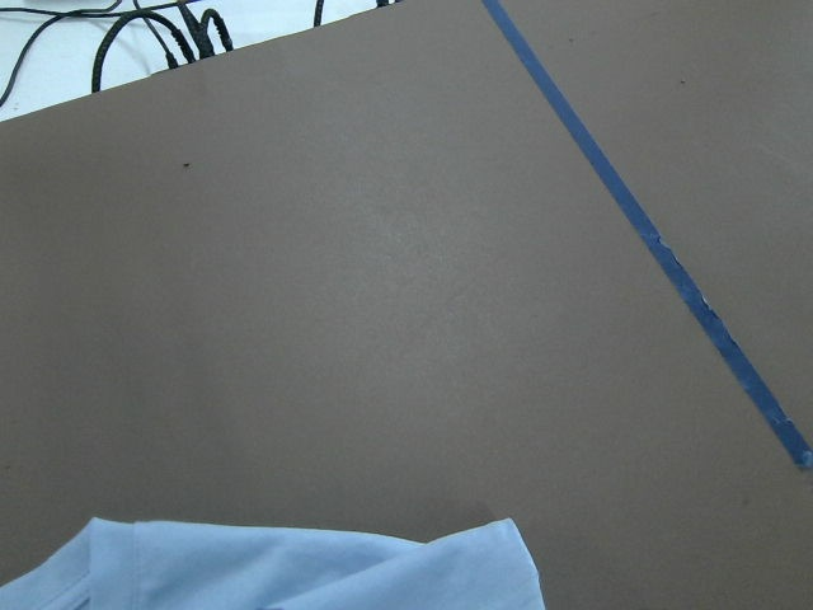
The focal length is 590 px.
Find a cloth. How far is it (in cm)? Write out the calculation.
Location: (156, 564)
Endpoints: (42, 564), (532, 564)
Size in pixels = 532 - 42 = 490 px
Actual size ≈ 20.1 cm
Depth = focal length × actual size / size in pixels = 590 × 20.1 / 490 = 24.2 cm
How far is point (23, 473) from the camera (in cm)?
25.9
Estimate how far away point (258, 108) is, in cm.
35.3
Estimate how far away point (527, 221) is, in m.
0.311
